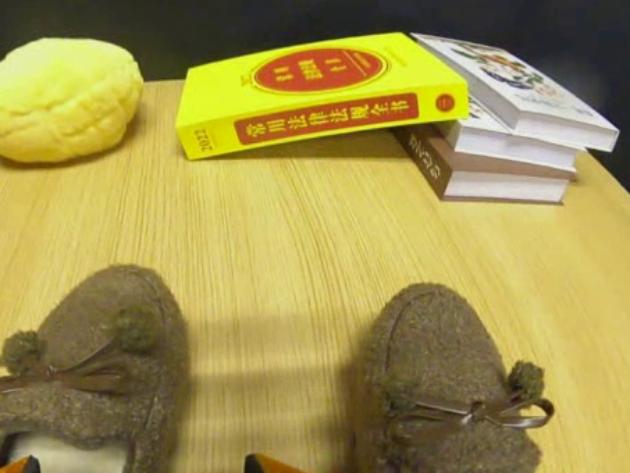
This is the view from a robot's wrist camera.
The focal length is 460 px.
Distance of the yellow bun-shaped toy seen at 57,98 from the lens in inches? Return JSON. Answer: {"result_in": 13.1}
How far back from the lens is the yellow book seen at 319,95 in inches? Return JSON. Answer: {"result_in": 15.4}
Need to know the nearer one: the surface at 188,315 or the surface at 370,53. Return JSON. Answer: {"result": "surface at 188,315"}
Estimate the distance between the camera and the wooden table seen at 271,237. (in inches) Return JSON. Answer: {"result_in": 13.5}
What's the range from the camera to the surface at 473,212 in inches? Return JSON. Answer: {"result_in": 15.9}
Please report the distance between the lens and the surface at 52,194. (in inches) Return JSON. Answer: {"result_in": 14.0}
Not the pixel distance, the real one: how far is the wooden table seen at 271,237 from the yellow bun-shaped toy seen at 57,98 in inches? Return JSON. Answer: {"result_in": 9.0}
